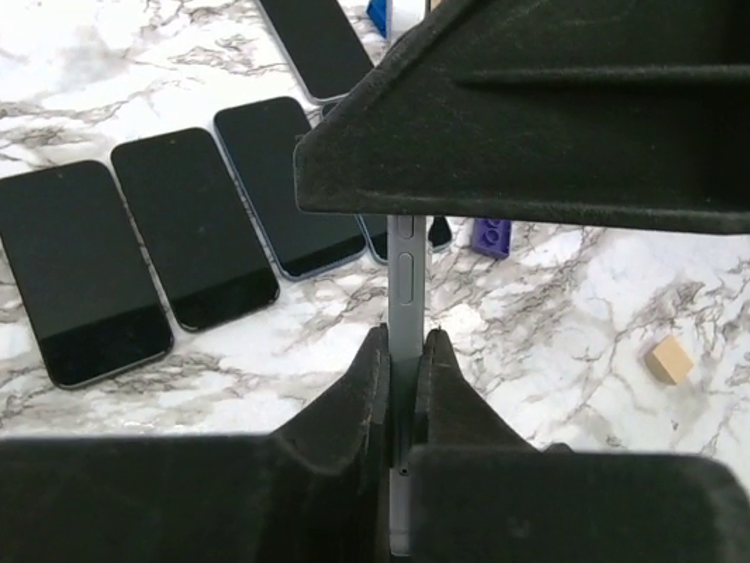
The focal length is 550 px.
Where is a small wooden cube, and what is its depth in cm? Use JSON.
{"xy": [666, 359], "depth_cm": 47.8}
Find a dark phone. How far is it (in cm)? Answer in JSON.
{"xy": [210, 261], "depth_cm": 38.1}
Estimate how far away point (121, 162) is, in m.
0.381
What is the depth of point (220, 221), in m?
0.392
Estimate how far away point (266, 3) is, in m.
0.472
